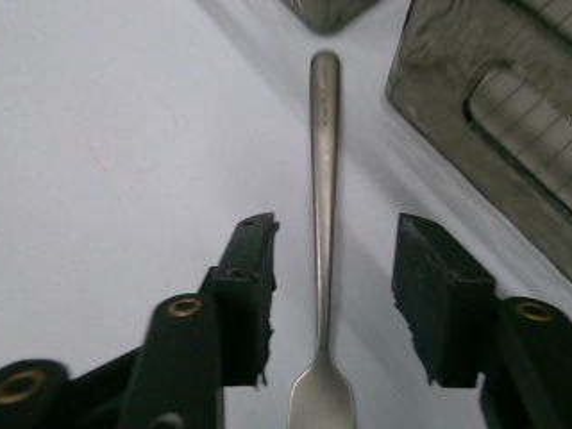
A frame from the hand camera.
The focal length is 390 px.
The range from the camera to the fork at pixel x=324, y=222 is 15 centimeters.
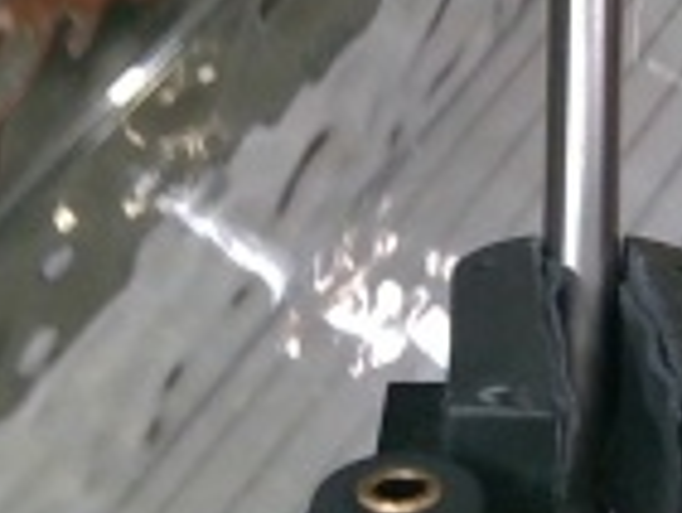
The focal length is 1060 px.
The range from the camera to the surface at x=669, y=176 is 20 centimeters.
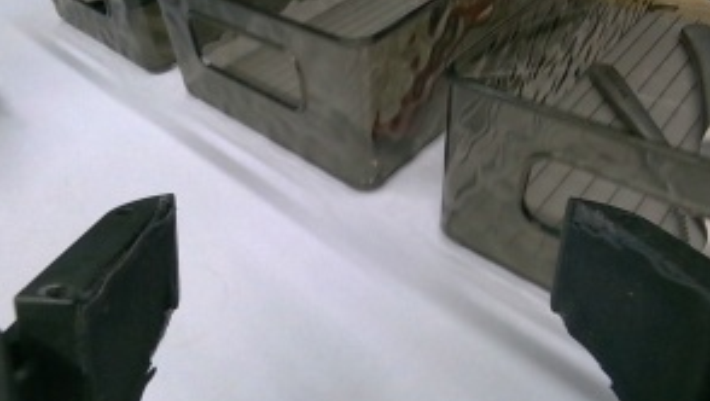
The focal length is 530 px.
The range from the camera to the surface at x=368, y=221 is 23 centimeters.
